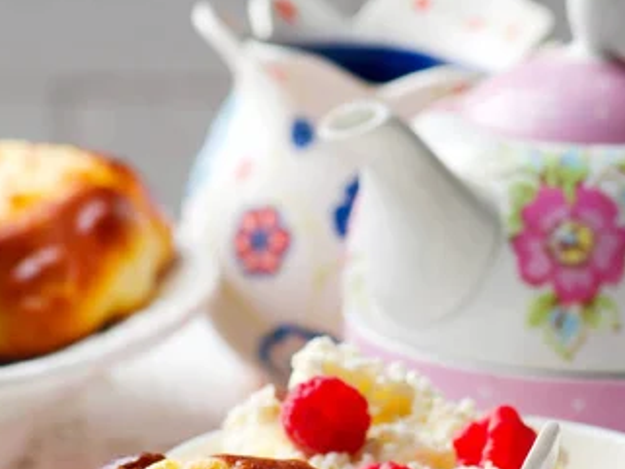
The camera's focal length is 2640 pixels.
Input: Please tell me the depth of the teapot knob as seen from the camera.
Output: 72.1 cm.
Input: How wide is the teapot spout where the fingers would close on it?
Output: 3.5 cm.
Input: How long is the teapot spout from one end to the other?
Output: 6.1 cm.
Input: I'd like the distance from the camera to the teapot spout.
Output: 69.6 cm.
